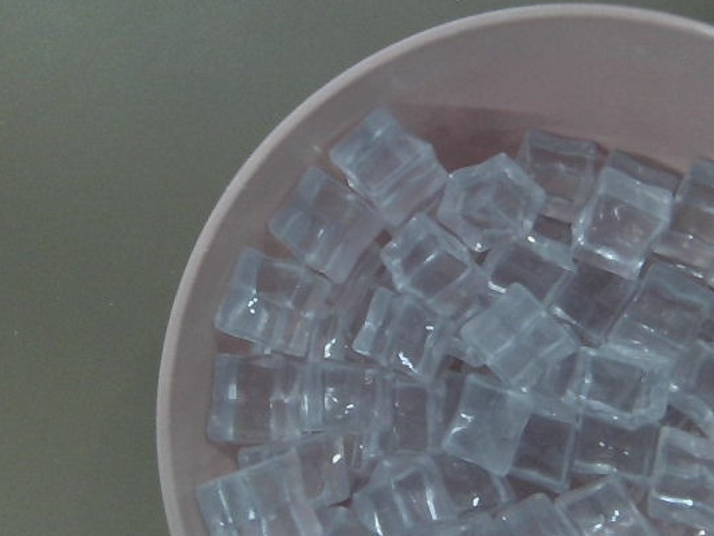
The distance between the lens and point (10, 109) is 29 centimetres.
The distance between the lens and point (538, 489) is 18 centimetres.
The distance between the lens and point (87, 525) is 25 centimetres.
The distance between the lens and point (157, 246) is 27 centimetres.
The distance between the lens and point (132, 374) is 26 centimetres.
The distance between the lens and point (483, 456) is 18 centimetres.
